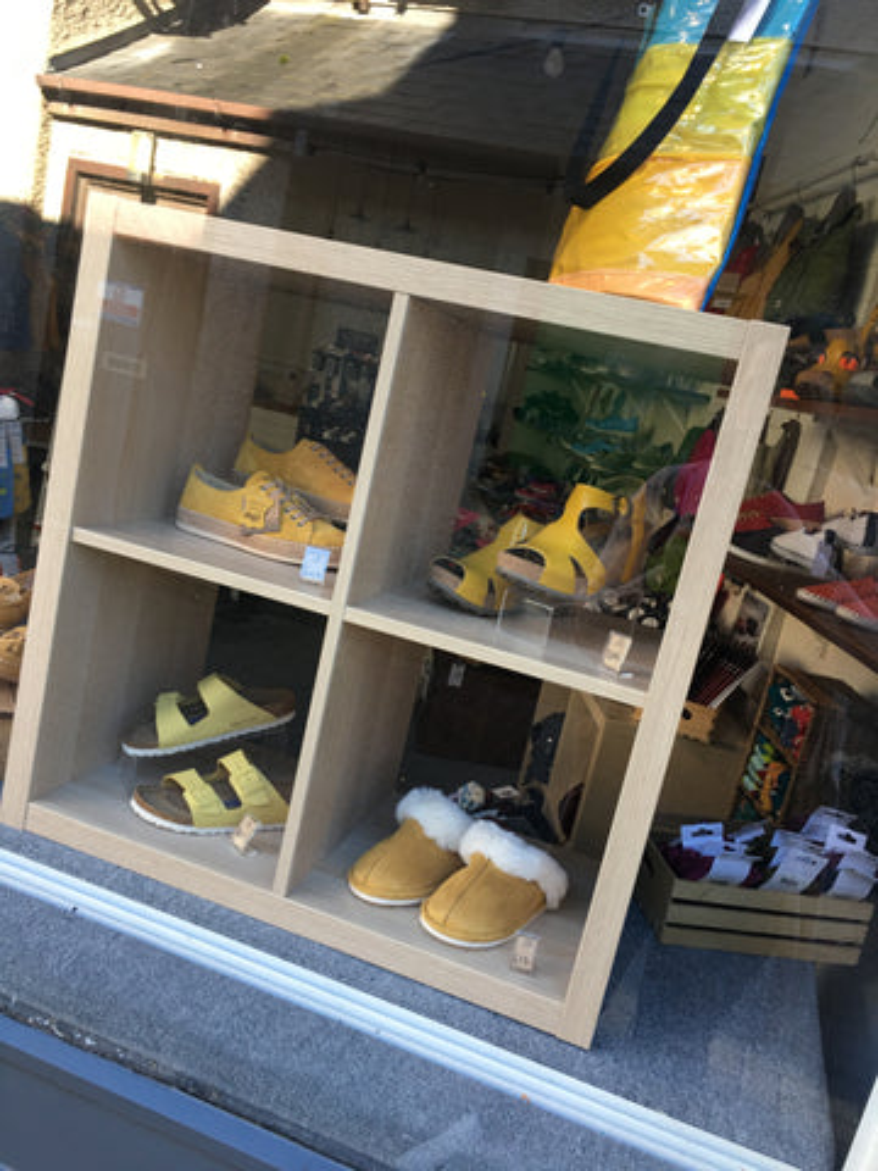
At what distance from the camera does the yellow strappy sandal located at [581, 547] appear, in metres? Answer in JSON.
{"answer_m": 1.876}

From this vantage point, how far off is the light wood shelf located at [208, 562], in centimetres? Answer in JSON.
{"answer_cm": 189.5}

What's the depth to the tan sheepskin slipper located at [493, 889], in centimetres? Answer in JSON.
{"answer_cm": 188.5}

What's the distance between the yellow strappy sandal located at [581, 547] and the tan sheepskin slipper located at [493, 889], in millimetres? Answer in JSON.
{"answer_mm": 428}

